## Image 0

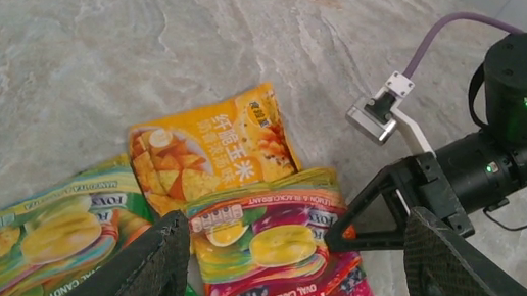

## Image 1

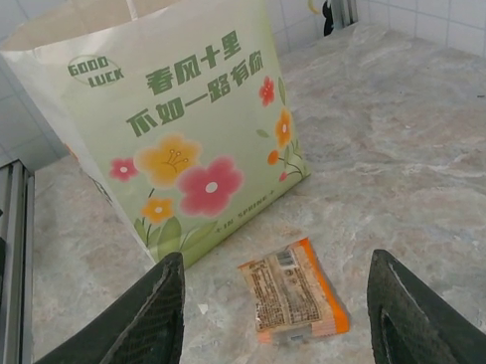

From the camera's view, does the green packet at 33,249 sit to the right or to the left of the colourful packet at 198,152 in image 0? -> left
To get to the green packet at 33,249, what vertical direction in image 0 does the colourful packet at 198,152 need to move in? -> down
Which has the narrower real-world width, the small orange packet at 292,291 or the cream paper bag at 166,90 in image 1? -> the small orange packet
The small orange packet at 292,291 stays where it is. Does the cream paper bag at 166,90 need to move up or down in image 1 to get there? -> down
